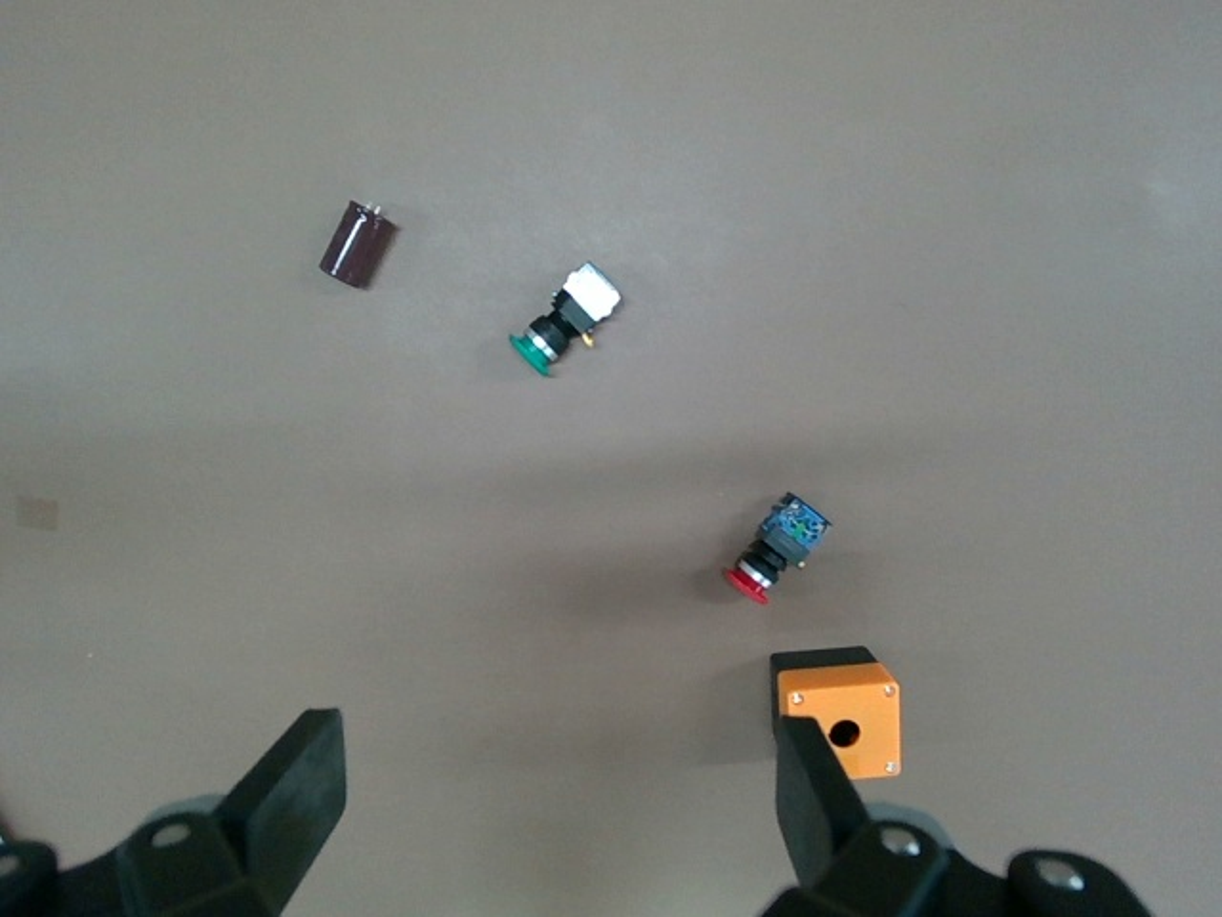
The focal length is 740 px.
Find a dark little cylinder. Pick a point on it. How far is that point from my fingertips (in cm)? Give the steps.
Where the fingertips would meet: at (567, 730), depth ≈ 16.4 cm
Dark little cylinder: at (363, 237), depth ≈ 49.3 cm
Ahead = object depth − fingertip depth = 49.3 − 16.4 = 32.9 cm
Right of the fingertips ≈ -15.8 cm
Down from the fingertips ≈ -20.9 cm
Straight-line distance = √(ahead² + right² + down²) = √(32.9² + (-15.8)² + (-20.9)²) = 42.1 cm
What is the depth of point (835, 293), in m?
0.522
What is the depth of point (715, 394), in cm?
53.4
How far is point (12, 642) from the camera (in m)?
0.567
